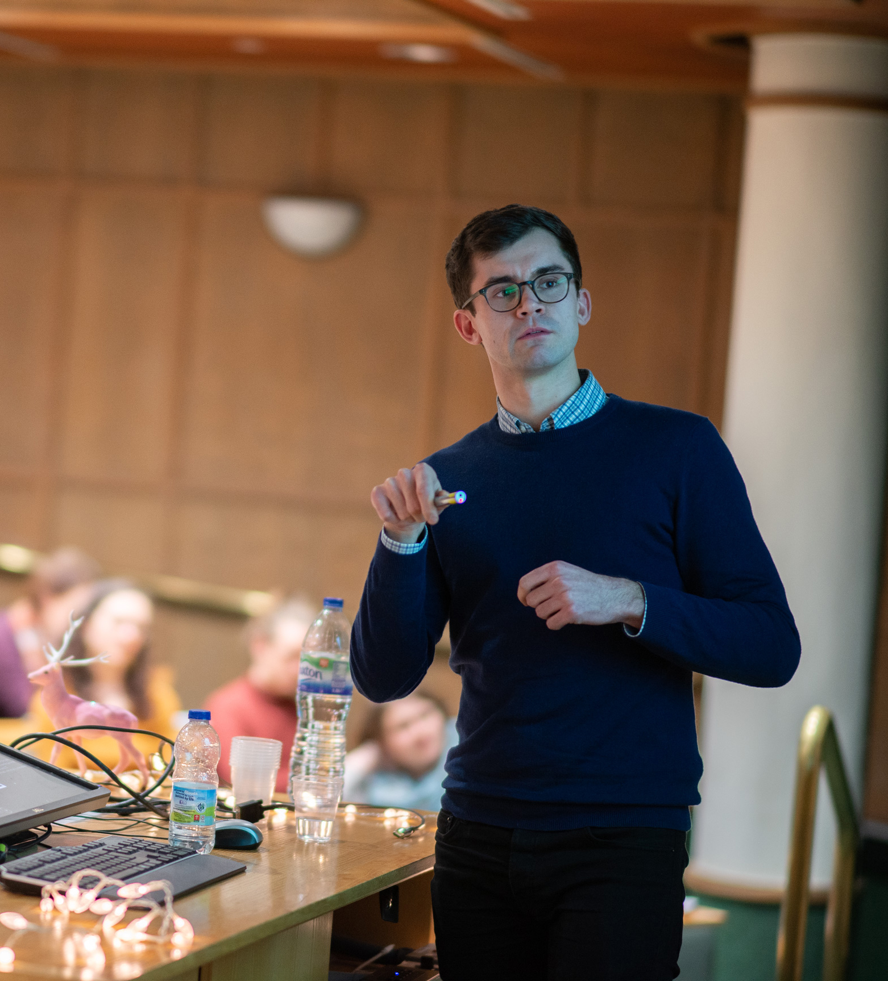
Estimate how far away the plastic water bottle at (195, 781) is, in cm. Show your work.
Endpoints: (200, 709), (192, 848)
Real size ~ 18.7 cm
Size in pixels = sqrt((200 - 192)**2 + (848 - 709)**2) = 139 px
Focal length ~ 2630 px
Distance = focal length * real size / size in pixels = 2630 * 18.7 / 139 = 353.8 cm
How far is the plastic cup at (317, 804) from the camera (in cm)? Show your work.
Endpoints: (317, 776), (317, 841)
Real size ~ 10.4 cm
Size in pixels = 841 - 776 = 65 px
Distance = focal length * real size / size in pixels = 2630 * 10.4 / 65 = 420.8 cm
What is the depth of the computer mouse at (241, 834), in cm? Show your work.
Endpoints: (215, 833), (262, 835)
Real size ~ 6.6 cm
Size in pixels = sqrt((262 - 215)**2 + (835 - 833)**2) = 47 px
Distance = focal length * real size / size in pixels = 2630 * 6.6 / 47 = 369.3 cm
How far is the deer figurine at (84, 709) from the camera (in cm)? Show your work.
Endpoints: (98, 652), (145, 784)
Real size ~ 23.3 cm
Size in pixels = sqrt((145 - 98)**2 + (784 - 652)**2) = 140 px
Distance = focal length * real size / size in pixels = 2630 * 23.3 / 140 = 437.7 cm
